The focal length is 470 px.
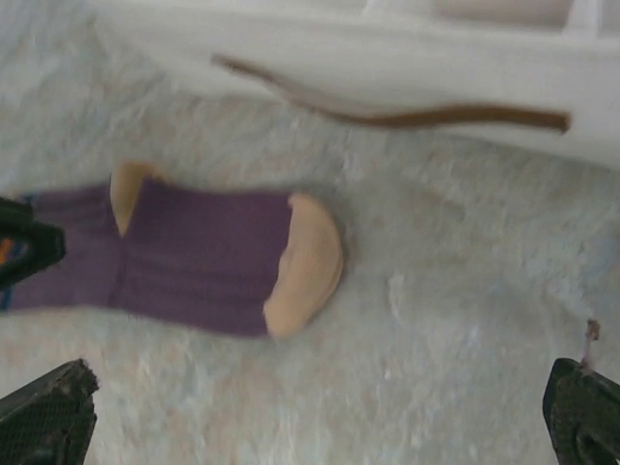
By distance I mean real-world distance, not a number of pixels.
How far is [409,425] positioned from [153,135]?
0.25 m

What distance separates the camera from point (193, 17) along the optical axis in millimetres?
202

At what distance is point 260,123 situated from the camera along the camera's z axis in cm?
29.7

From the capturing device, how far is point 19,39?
1.506 ft

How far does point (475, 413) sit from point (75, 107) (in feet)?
1.21

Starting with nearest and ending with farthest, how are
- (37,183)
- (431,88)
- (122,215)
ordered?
(431,88), (122,215), (37,183)

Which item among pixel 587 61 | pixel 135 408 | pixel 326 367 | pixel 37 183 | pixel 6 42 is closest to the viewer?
pixel 587 61

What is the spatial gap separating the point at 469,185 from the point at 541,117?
0.07m

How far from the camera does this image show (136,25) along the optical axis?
0.775ft

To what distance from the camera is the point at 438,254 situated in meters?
0.23

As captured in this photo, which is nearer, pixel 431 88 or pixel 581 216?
pixel 431 88

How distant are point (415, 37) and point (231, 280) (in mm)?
155

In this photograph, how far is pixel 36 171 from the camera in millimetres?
377

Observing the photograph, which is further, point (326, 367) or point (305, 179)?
point (305, 179)

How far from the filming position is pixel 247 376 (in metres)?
0.25

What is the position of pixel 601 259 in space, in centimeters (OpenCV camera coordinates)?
(12.4, 1.1, 19.8)

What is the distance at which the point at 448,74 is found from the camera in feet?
0.53

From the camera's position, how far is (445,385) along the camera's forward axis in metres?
0.21

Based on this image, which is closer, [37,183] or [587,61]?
[587,61]

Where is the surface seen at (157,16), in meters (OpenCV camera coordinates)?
(-0.072, -0.103, 0.216)

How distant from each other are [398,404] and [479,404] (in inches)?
1.38

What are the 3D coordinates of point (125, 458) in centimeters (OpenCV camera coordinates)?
(-10.3, 12.6, 26.1)

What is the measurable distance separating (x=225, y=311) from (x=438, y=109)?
0.15 m
